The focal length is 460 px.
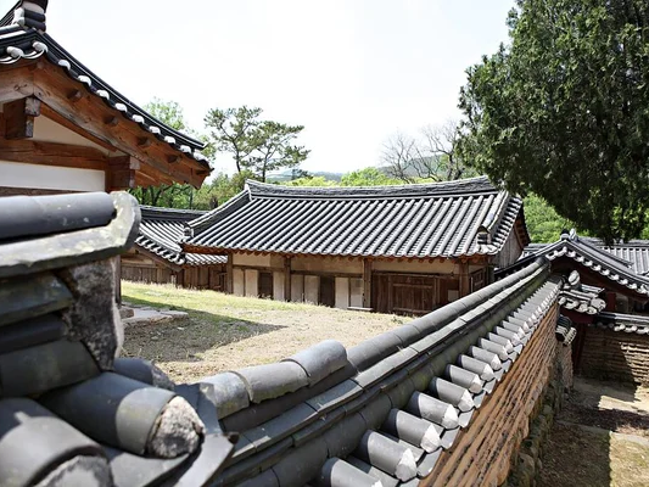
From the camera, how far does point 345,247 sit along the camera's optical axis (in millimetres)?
13111

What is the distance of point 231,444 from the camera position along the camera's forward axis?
40.8 inches

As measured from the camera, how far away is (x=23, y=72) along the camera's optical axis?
14.9 feet

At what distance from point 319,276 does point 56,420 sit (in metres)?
13.0

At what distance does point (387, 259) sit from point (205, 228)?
714 centimetres

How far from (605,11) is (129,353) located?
8.98 meters

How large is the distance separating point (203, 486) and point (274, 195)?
58.2 ft

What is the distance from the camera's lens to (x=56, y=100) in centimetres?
494

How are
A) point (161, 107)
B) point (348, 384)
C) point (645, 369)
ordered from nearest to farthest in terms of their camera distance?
point (348, 384), point (645, 369), point (161, 107)

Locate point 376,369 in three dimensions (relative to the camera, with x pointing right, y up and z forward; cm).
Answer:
(26, -64, 233)

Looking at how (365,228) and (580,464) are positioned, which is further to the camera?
(365,228)

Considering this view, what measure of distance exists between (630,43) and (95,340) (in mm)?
9121

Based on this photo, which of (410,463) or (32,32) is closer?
(410,463)

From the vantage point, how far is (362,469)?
1.94 metres

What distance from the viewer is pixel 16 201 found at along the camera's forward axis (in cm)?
103

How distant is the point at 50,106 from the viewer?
4902 mm

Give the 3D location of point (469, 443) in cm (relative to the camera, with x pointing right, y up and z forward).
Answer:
(102, -141, 324)

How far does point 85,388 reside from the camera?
1.03 meters

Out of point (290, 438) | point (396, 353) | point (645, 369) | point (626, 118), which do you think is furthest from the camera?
point (645, 369)

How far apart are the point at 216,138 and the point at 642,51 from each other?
109 feet

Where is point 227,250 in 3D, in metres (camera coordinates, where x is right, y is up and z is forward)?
(-3.13, -0.22, 14.93)

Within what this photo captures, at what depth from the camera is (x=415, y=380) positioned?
267 cm

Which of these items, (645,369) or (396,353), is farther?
(645,369)
